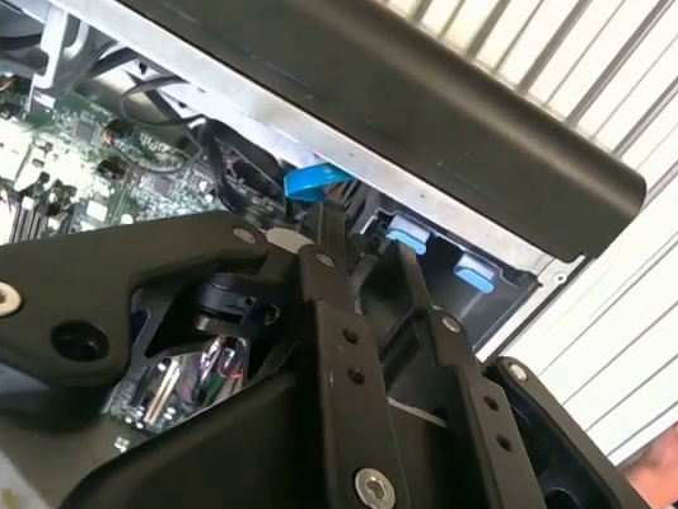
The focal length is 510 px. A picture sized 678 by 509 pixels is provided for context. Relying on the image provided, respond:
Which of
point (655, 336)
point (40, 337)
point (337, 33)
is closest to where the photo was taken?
point (40, 337)

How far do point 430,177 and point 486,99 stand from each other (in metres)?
0.03

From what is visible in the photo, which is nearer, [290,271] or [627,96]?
[290,271]

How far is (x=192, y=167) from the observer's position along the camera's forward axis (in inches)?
13.36

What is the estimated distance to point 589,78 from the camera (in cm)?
30.4

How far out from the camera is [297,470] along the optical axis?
0.07 meters

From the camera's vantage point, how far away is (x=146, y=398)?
44.5 cm

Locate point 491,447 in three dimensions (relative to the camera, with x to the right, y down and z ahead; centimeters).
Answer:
(2.6, 3.2, 8.4)

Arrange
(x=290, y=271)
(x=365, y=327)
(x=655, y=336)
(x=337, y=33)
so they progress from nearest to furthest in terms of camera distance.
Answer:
(x=365, y=327), (x=290, y=271), (x=337, y=33), (x=655, y=336)

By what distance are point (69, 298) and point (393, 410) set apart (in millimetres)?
58

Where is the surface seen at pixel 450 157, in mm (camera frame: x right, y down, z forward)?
(37, -32, 167)

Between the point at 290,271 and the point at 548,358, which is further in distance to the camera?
the point at 548,358

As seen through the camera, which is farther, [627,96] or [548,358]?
[548,358]

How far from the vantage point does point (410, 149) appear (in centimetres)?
16.7

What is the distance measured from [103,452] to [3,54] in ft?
0.66

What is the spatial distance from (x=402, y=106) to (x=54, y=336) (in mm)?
124

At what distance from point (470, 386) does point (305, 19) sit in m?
0.12

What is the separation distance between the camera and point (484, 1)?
0.943 feet

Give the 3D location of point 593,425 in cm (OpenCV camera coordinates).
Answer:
(22.8, 15.3, 44.4)

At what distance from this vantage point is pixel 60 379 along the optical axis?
65 mm

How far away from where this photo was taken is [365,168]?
173 millimetres

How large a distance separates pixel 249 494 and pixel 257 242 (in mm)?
64

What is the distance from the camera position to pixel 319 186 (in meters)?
0.19
